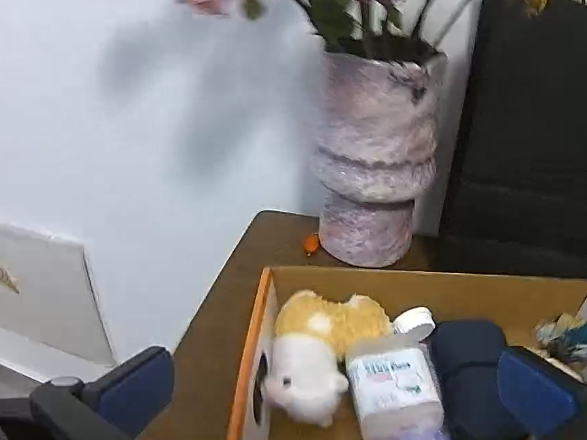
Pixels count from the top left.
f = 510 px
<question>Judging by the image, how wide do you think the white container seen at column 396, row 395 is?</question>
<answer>Around 2.6 inches</answer>
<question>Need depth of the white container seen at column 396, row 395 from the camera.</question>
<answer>Around 14.6 inches</answer>
